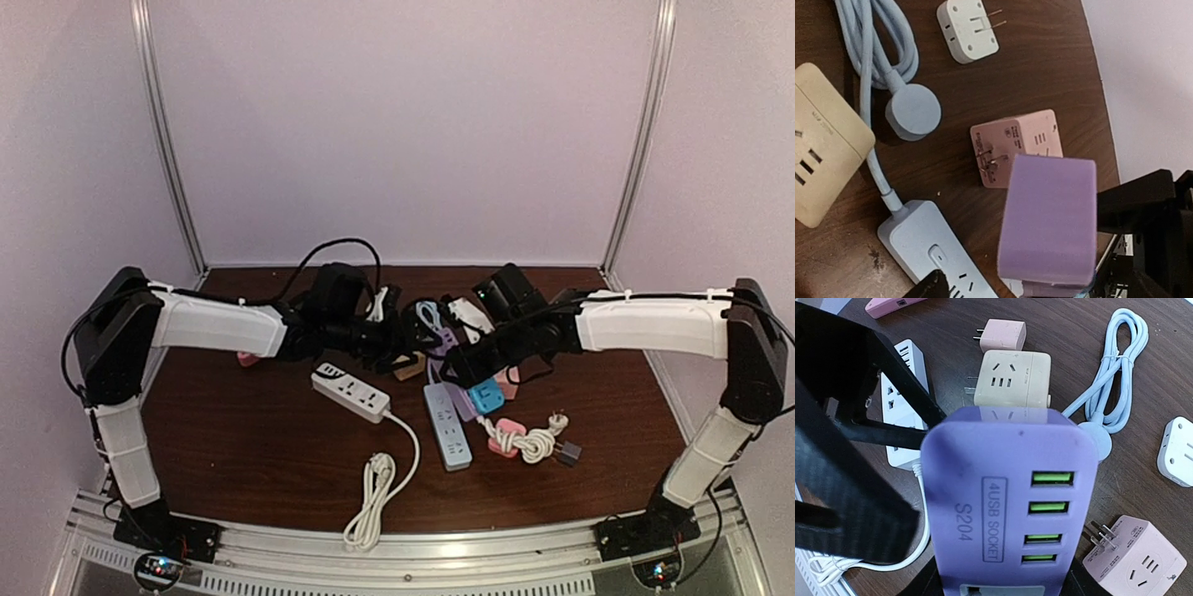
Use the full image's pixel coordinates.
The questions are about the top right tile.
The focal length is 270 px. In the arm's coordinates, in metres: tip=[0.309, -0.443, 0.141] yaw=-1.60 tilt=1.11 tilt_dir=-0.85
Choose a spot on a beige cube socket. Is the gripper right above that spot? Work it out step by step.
Beige cube socket: pixel (809, 153)
Spot straight below the gripper: (1038, 287)
Error right in the picture ≈ -0.067 m
Error up in the picture ≈ 0.047 m
Picture right, in the arm's axes = (cos(yaw), sin(yaw)) = (cos(-1.60), sin(-1.60)) = (-0.029, -1.000)
Picture up, in the arm's axes = (-sin(yaw), cos(yaw)) = (1.000, -0.029)
Move = error right × picture right + error up × picture up = -0.067 × (-0.029, -1.000) + 0.047 × (1.000, -0.029) = (0.049, 0.066) m
Target = tip + move = (0.309, -0.443) + (0.049, 0.066) = (0.358, -0.377) m
Distance to move = √(0.049² + 0.066²) = 0.082 m
Lined up (within 0.02 m)? 0.082 ≥ 0.02, so no
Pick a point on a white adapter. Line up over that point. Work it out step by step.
White adapter: pixel (967, 27)
Spot straight below the gripper: (1038, 287)
Error right in the picture ≈ 0.045 m (measured in the arm's xy plane; from this camera angle, the point appears left of the landing spot)
Error up in the picture ≈ 0.188 m
Picture right, in the arm's axes = (cos(yaw), sin(yaw)) = (cos(-1.60), sin(-1.60)) = (-0.029, -1.000)
Picture up, in the arm's axes = (-sin(yaw), cos(yaw)) = (1.000, -0.029)
Move = error right × picture right + error up × picture up = 0.045 × (-0.029, -1.000) + 0.188 × (1.000, -0.029) = (0.187, -0.050) m
Target = tip + move = (0.309, -0.443) + (0.187, -0.050) = (0.496, -0.493) m
Distance to move = √(0.187² + (-0.050)²) = 0.194 m
Lined up already (within 0.02 m)? 0.194 ≥ 0.02, so no
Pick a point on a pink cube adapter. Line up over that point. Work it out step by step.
Pink cube adapter: pixel (1016, 145)
Spot straight below the gripper: (1038, 287)
Error right in the picture ≈ 0.085 m (measured in the arm's xy plane; from this camera angle, the point appears left of the landing spot)
Error up in the picture ≈ 0.082 m
Picture right, in the arm's axes = (cos(yaw), sin(yaw)) = (cos(-1.60), sin(-1.60)) = (-0.029, -1.000)
Picture up, in the arm's axes = (-sin(yaw), cos(yaw)) = (1.000, -0.029)
Move = error right × picture right + error up × picture up = 0.085 × (-0.029, -1.000) + 0.082 × (1.000, -0.029) = (0.080, -0.087) m
Target = tip + move = (0.309, -0.443) + (0.080, -0.087) = (0.389, -0.530) m
Distance to move = √(0.080² + (-0.087)²) = 0.118 m
Lined up already (within 0.02 m)? 0.118 ≥ 0.02, so no
